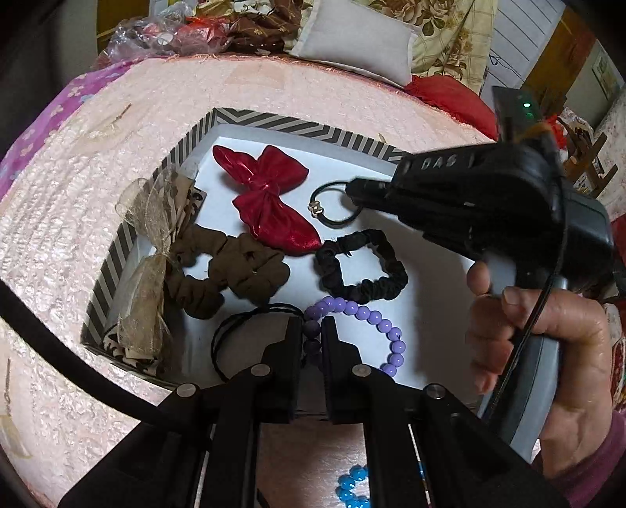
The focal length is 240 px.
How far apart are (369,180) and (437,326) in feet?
0.41

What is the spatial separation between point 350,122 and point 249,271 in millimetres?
273

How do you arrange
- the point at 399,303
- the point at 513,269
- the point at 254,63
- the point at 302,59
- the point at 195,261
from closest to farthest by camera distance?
the point at 513,269
the point at 195,261
the point at 399,303
the point at 254,63
the point at 302,59

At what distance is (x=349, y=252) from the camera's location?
17.6 cm

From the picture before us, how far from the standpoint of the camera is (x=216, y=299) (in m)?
0.13

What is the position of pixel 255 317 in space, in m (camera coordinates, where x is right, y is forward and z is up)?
(-0.035, 0.142, -0.033)

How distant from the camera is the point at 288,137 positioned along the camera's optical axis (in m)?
0.21

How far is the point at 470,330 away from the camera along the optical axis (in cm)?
10.2

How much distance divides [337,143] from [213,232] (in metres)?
0.15

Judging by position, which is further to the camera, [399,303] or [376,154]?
[376,154]

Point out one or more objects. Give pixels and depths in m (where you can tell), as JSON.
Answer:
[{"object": "thin black hair tie", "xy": [337, 205]}, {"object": "purple bead bracelet", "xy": [376, 321]}, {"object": "striped box", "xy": [274, 121], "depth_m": 0.197}]

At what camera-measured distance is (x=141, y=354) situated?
8.9cm

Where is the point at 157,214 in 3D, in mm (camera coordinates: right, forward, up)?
(-93, 119, 29)

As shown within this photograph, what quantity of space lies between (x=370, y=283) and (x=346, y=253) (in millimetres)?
29

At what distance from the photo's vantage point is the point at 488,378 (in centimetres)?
8.2

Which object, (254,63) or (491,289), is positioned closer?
(491,289)

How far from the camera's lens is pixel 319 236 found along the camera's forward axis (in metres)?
0.18

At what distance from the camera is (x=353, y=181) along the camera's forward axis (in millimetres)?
180
